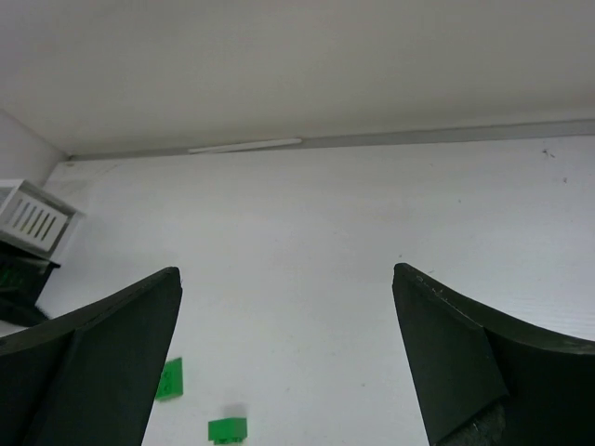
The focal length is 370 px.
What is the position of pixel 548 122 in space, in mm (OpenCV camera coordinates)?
(316, -131, 460)

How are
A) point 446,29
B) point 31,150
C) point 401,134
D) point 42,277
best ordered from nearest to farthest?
1. point 446,29
2. point 401,134
3. point 42,277
4. point 31,150

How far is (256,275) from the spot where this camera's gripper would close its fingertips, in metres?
0.367

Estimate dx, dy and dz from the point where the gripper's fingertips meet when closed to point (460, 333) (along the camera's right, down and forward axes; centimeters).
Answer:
(4.4, 0.6, -6.2)

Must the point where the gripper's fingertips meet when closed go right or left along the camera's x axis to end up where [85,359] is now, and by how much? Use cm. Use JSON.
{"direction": "left", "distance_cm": 4.4}

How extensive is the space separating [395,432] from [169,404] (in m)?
0.282

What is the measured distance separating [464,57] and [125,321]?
0.455 m

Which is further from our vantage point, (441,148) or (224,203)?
(224,203)

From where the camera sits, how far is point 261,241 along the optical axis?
0.532 metres

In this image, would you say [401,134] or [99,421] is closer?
[99,421]

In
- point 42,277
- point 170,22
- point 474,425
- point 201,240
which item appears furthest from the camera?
point 42,277

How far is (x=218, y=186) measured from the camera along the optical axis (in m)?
0.623

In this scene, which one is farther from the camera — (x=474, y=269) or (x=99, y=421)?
(x=474, y=269)

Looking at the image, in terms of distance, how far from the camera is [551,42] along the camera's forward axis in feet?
1.251

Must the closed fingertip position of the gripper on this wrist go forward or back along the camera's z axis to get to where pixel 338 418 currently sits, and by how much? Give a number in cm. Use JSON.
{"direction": "forward", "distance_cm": 23.5}

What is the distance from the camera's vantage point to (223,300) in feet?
1.670

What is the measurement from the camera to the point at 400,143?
530 millimetres

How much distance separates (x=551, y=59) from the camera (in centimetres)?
39.7

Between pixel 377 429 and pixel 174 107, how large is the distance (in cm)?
57.0

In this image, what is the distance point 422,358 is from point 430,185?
0.393 m

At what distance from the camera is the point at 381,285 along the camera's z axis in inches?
17.11

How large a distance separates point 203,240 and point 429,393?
506 mm

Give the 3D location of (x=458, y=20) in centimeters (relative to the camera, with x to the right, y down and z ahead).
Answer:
(16.9, -21.7, 38.5)

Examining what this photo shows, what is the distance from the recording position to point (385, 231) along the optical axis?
466 mm

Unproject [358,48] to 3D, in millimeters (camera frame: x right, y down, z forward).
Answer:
(72, -216, 445)

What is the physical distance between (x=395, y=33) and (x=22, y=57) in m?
0.605

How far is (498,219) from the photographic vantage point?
16.51 inches
